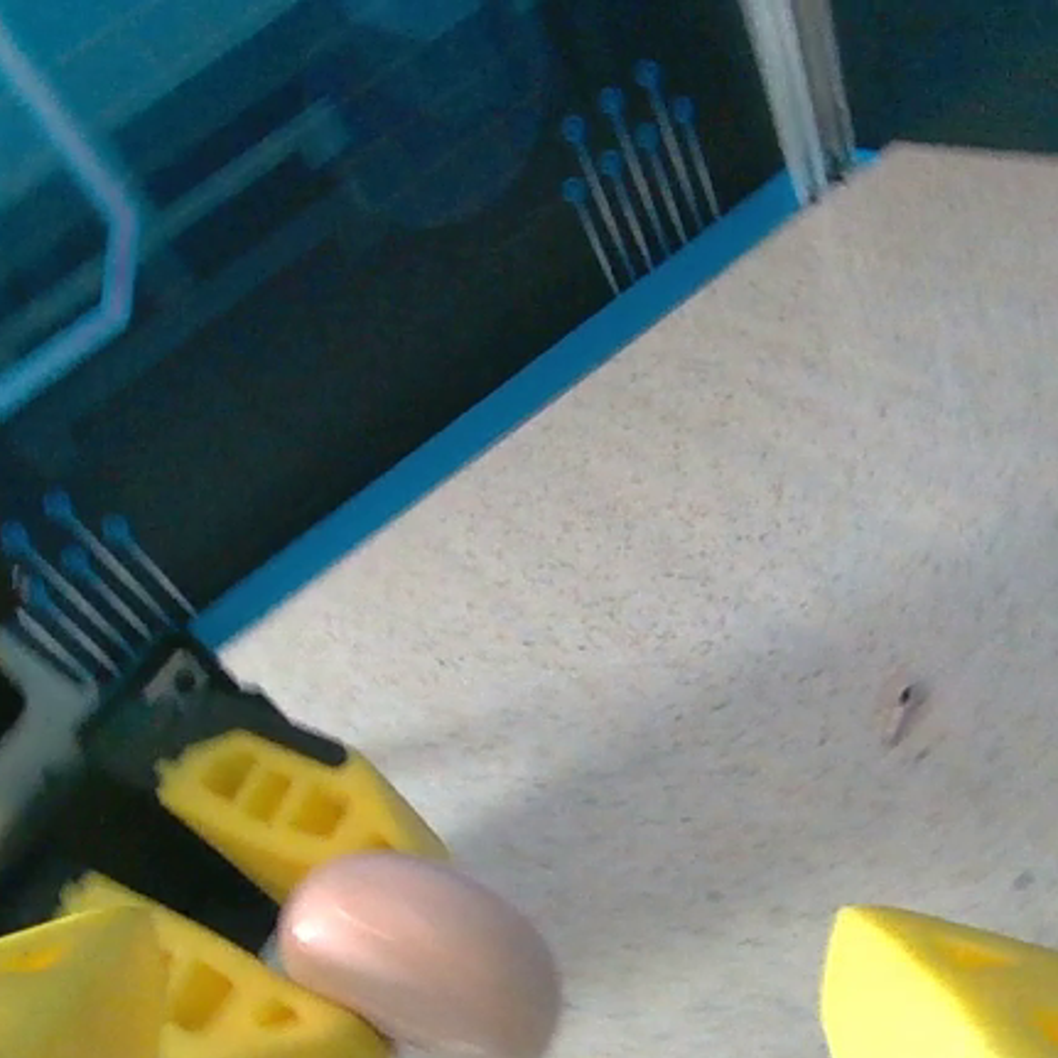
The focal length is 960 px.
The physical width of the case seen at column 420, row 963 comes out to 2.7 cm.
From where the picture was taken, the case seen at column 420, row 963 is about 14.6 cm away.
